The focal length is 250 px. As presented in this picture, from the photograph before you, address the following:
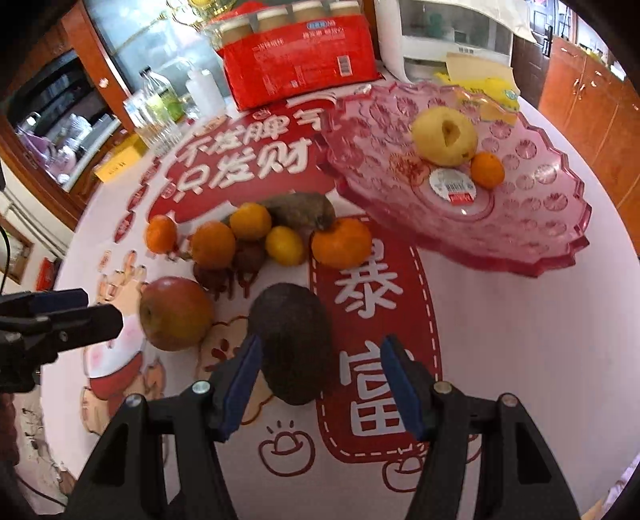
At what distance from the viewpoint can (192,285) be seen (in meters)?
0.18

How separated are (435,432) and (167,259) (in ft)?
0.98

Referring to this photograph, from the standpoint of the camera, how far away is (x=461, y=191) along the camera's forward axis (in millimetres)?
213

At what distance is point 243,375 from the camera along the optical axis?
0.09 m

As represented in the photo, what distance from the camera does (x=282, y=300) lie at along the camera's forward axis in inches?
5.72

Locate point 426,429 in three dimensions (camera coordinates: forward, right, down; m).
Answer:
(0.061, 0.033, 0.048)

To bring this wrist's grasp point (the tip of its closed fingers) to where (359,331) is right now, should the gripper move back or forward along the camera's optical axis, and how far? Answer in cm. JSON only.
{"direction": "forward", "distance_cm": 5.0}

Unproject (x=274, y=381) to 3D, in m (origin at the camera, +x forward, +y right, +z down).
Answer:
(0.141, -0.029, 0.066)

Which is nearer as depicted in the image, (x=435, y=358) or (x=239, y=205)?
(x=435, y=358)

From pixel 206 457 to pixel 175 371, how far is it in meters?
0.18

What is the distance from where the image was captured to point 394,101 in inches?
9.09

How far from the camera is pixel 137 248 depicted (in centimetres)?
27.4

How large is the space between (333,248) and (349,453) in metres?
0.15

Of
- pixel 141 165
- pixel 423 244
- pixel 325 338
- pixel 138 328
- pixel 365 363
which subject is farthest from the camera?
pixel 141 165

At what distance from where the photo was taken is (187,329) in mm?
165

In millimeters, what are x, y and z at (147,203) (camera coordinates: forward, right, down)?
(317, -286, -119)

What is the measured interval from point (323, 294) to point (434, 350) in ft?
0.32

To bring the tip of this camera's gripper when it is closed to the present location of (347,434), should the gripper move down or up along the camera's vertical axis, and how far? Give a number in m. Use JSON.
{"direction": "down", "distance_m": 0.077}

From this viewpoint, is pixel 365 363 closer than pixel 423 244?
No

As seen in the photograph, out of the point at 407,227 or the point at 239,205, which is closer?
the point at 407,227

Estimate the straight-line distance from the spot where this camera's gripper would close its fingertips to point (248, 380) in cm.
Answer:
4.9

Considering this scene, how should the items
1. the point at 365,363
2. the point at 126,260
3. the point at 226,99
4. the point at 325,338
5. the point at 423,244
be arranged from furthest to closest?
the point at 226,99
the point at 126,260
the point at 365,363
the point at 325,338
the point at 423,244

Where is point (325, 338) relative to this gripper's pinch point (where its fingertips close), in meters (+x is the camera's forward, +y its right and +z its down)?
(0.018, 0.001, 0.002)

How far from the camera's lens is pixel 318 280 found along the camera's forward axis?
204 millimetres

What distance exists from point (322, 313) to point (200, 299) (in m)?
0.10

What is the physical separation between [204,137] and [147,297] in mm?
362

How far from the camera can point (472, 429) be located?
0.202 ft
